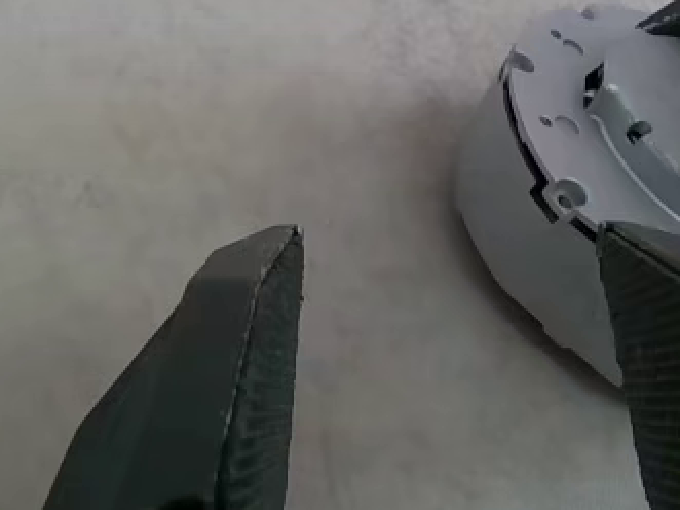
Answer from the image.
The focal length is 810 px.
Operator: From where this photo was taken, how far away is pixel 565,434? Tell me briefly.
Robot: The depth is 164 millimeters.
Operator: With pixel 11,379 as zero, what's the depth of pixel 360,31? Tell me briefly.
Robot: by 89 millimeters
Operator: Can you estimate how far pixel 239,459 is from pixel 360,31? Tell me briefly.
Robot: approx 178 millimeters
